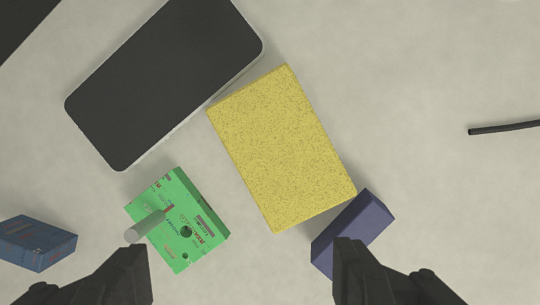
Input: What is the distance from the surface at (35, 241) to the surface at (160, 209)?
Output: 10.3 cm
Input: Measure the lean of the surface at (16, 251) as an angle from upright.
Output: 90 deg
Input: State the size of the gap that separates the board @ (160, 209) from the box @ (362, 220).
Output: 6.5 cm
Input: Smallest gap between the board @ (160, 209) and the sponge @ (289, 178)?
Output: 4.0 cm
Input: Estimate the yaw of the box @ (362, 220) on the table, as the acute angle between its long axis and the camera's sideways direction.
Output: 49 deg
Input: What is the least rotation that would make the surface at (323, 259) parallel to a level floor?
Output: 0 deg
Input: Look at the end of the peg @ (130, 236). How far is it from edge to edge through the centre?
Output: 1.1 cm
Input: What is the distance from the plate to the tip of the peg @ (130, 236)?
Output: 4.2 cm
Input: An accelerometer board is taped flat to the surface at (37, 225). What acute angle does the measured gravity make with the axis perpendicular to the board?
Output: 90 deg
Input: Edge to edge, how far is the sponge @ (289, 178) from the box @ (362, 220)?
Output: 0.9 cm
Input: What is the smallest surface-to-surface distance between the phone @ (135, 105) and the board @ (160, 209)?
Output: 2.2 cm
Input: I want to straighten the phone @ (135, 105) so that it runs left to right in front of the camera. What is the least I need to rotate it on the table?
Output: 39 deg
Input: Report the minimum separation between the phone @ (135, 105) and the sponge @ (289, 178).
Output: 0.7 cm
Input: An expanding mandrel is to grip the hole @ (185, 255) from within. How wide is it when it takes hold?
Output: 0.5 cm
